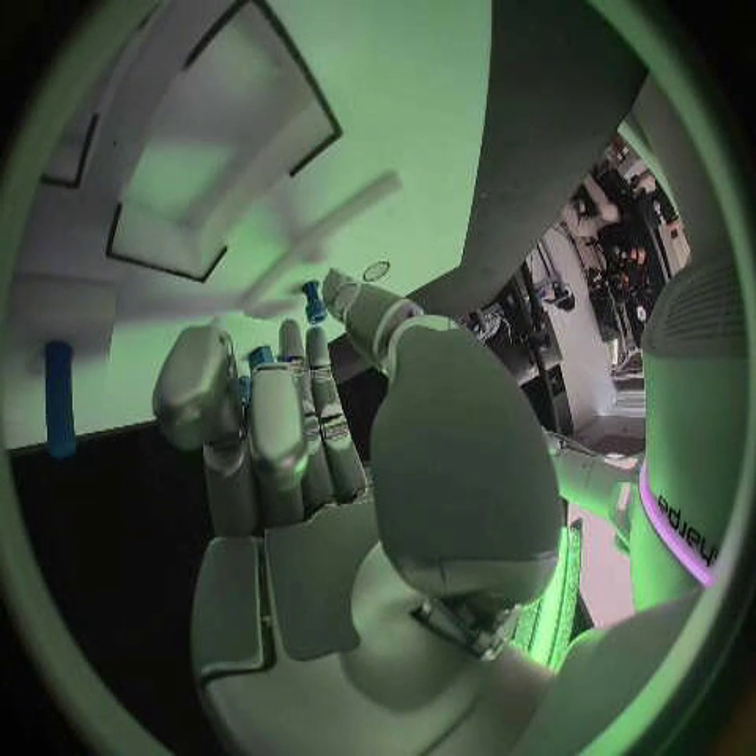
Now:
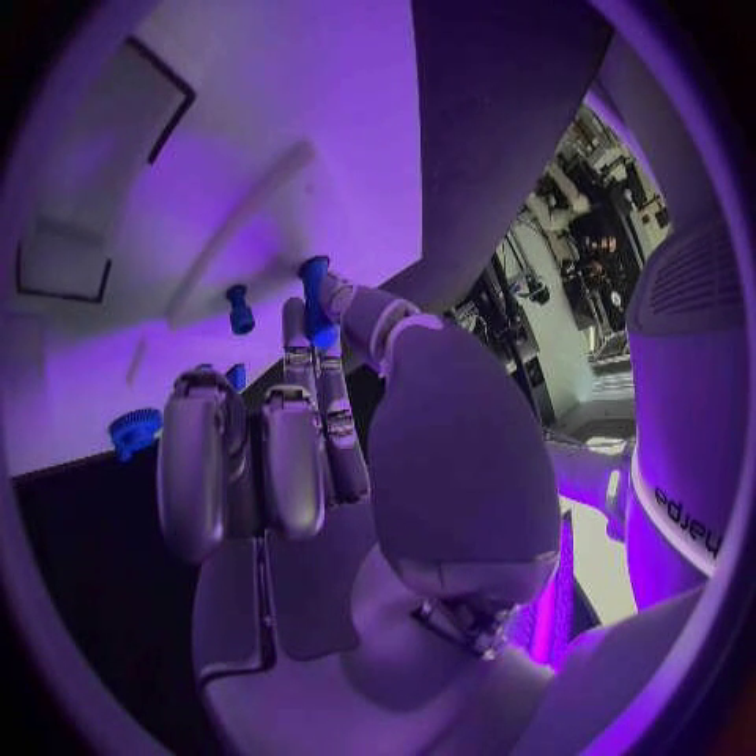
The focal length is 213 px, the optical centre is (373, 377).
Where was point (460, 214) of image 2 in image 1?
[499, 229]
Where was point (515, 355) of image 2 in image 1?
[538, 361]
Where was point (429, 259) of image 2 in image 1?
[466, 265]
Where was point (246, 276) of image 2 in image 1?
[321, 274]
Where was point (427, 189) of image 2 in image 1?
[475, 210]
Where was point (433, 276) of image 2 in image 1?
[468, 280]
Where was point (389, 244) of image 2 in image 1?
[437, 253]
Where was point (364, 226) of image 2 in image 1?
[421, 238]
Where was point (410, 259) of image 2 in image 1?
[451, 264]
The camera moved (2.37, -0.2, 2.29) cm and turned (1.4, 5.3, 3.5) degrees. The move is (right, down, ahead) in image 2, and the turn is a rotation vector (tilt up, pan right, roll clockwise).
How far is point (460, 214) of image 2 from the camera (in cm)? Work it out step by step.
In image 1: (499, 229)
Lens distortion: too large to triangulate
Depth by eye ≈ 17.5 cm
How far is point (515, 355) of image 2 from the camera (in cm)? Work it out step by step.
In image 1: (538, 361)
Lens distortion: too large to triangulate
Depth by eye ≈ 55.1 cm
